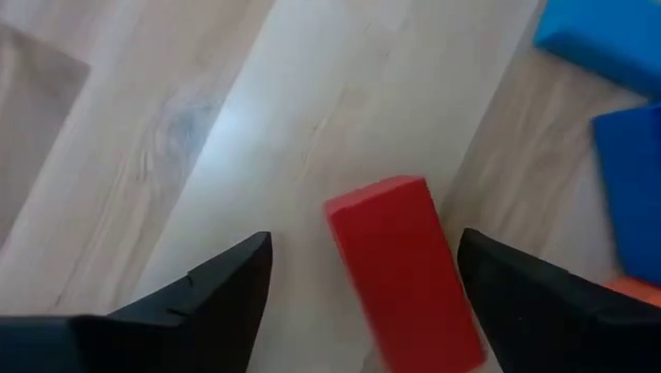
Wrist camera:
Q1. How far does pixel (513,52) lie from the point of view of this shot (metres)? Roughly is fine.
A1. 0.13

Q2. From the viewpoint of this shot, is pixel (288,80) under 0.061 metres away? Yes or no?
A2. no

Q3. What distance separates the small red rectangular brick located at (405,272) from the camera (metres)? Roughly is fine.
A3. 0.10

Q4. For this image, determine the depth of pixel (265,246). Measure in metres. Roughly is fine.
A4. 0.10

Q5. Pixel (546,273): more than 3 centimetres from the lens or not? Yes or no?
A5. yes

